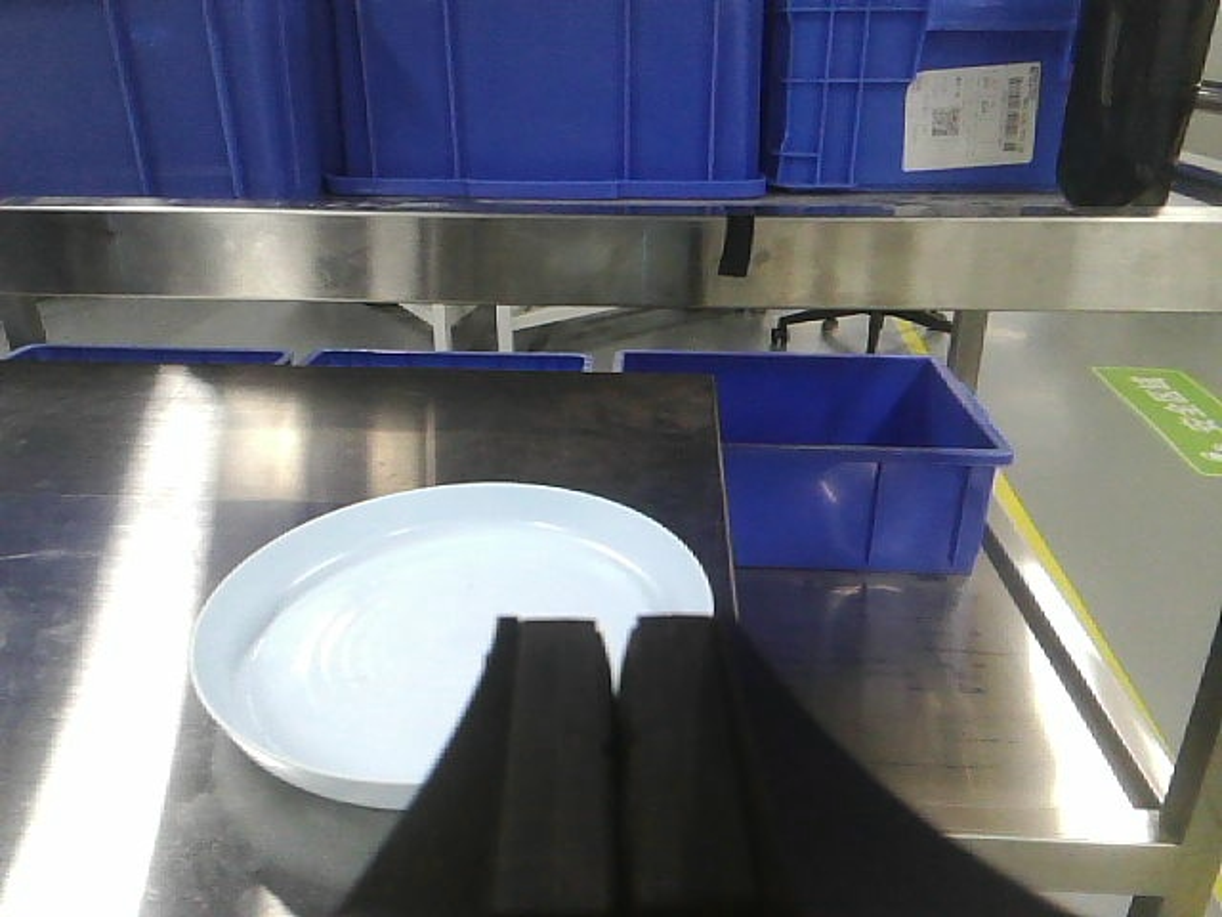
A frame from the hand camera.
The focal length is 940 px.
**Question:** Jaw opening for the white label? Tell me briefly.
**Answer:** About 10 centimetres.

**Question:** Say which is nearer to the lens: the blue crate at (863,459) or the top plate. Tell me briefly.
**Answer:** the top plate

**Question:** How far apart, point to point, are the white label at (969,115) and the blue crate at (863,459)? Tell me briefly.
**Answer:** I get 46 centimetres.

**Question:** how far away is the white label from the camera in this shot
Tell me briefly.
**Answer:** Estimated at 73 centimetres.

